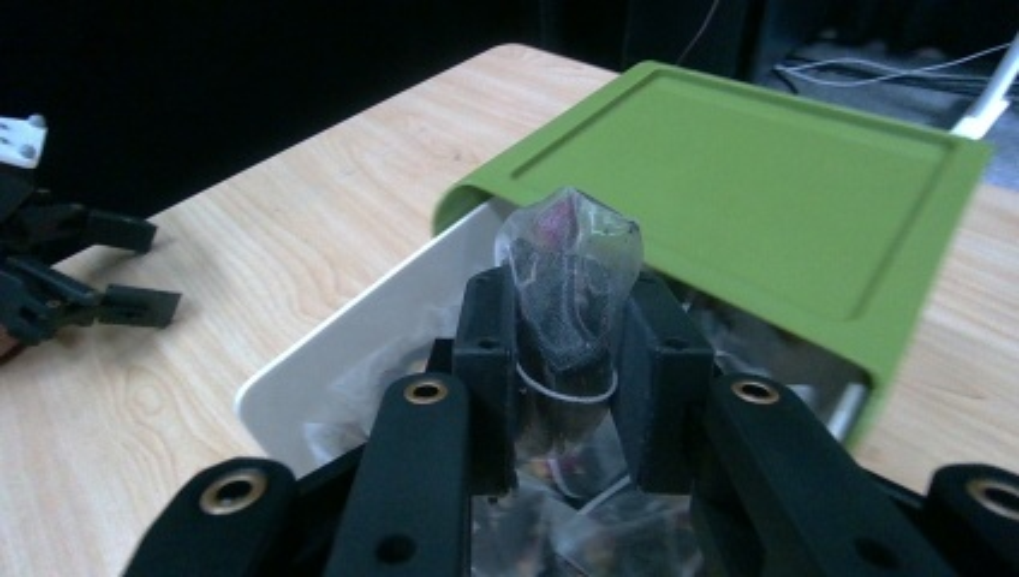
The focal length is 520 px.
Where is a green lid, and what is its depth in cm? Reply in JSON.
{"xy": [794, 198], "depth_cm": 17.2}
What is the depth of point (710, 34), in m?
1.390
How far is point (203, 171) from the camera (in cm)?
80.0
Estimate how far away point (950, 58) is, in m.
1.642
